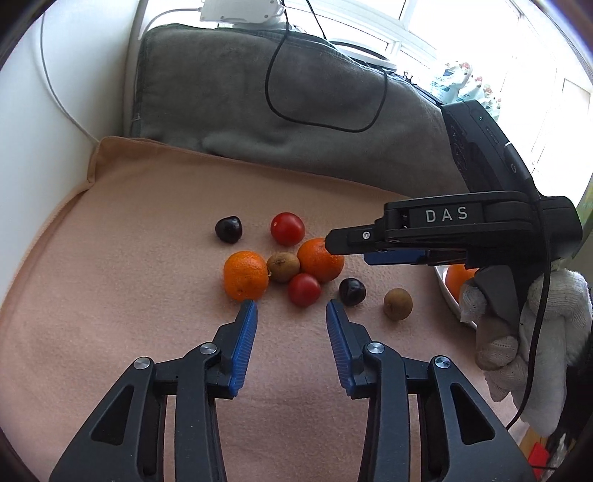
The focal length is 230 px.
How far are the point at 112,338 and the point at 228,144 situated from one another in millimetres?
268

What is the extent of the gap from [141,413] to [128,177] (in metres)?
0.276

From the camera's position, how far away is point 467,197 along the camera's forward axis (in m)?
0.084

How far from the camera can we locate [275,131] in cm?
27.5

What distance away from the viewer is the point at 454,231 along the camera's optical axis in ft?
0.285

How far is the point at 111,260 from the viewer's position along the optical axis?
14.7 cm

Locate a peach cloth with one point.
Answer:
(129, 241)

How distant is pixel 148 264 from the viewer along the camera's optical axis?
15.8 centimetres

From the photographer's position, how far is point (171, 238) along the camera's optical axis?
18.5 cm

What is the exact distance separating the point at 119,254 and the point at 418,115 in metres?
0.404

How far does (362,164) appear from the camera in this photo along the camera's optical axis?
30.1 cm

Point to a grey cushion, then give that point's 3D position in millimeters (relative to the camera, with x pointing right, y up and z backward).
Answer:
[241, 111], at (-67, 176, -256)

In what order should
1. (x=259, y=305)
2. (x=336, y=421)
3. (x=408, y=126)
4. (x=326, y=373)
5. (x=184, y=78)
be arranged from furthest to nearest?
(x=408, y=126)
(x=184, y=78)
(x=259, y=305)
(x=326, y=373)
(x=336, y=421)

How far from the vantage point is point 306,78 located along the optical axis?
0.725 ft

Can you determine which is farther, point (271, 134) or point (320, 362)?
point (271, 134)

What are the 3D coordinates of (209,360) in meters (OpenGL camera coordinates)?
(-0.030, -0.041, -0.071)

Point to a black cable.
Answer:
[267,84]

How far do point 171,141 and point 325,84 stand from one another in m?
0.221

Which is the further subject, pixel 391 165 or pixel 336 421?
pixel 391 165

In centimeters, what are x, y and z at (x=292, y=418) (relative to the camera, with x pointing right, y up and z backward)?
(0.0, -10.4, -10.9)
